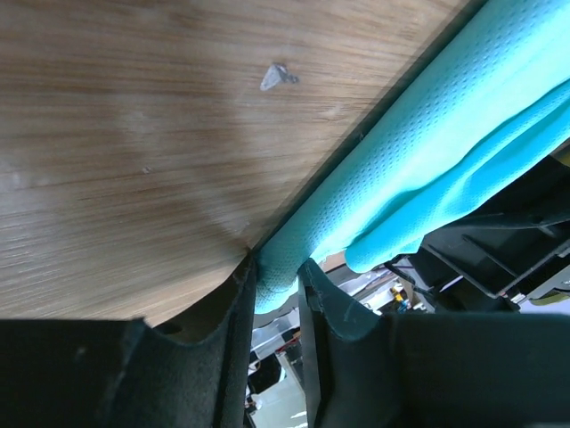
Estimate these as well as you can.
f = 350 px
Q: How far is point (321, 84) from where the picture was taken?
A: about 2.7 in
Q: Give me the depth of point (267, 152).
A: about 3.2 in
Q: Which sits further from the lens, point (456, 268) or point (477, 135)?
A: point (456, 268)
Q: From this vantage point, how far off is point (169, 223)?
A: about 3.4 in
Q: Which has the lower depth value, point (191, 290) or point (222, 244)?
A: point (222, 244)
